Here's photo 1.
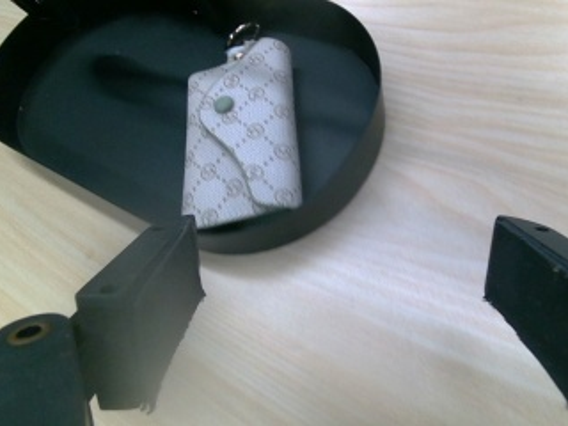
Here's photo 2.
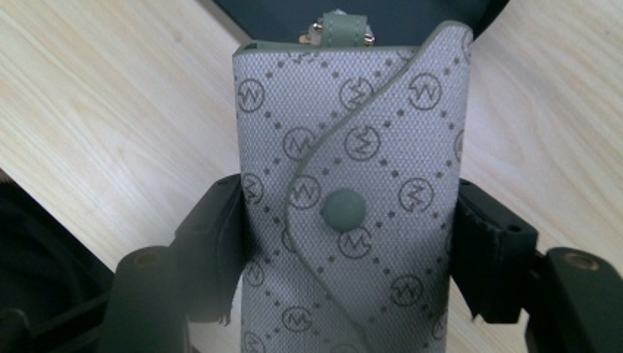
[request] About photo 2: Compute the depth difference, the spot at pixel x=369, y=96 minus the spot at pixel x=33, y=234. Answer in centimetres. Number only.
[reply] -19.5
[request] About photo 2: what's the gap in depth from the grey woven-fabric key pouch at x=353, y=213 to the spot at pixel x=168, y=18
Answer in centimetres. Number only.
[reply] 12.3
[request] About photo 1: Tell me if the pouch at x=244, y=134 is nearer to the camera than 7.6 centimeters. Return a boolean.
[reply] False
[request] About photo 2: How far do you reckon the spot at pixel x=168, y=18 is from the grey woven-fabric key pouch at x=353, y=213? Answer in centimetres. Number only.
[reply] 18.8
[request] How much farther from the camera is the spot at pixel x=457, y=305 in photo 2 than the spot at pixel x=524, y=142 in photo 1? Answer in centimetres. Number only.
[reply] 3.3
